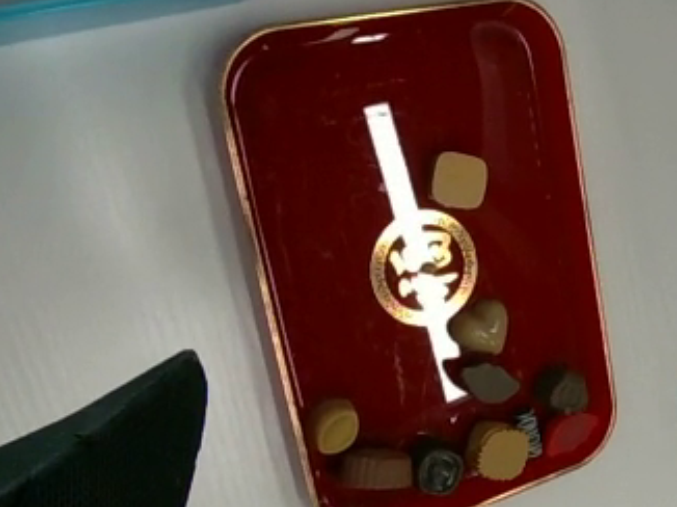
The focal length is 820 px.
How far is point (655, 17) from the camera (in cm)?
44.2
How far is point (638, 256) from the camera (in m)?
0.455
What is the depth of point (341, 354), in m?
0.384
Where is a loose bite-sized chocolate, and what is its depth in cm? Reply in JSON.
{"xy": [499, 449], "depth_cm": 40.6}
